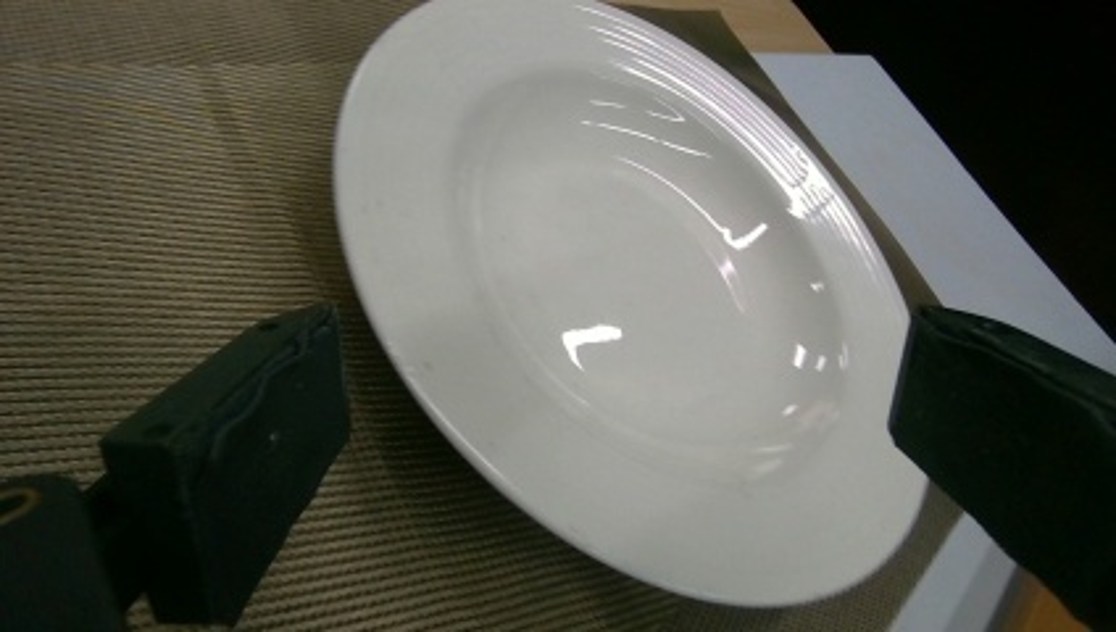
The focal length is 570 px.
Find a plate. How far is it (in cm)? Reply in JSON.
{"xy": [630, 293], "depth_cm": 20.2}
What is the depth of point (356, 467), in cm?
13.7
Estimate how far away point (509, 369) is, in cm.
13.6
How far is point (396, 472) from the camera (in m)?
0.141
